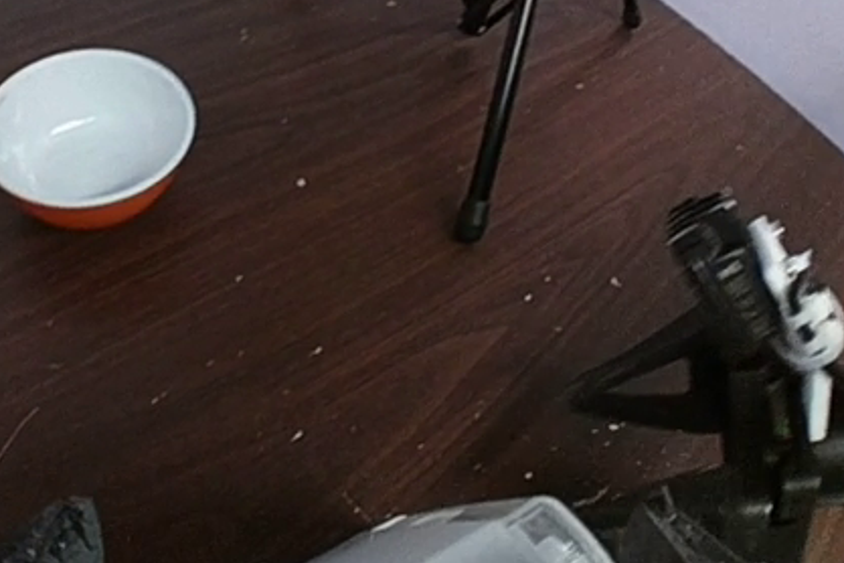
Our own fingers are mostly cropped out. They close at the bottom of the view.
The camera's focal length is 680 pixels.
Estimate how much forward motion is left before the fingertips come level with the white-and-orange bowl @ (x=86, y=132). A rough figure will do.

Around 29 cm to go.

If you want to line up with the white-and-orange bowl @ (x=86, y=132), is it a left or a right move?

Left, that's it.

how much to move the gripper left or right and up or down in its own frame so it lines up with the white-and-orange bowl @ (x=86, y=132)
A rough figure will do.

Shift 16 cm to the left and 4 cm down.

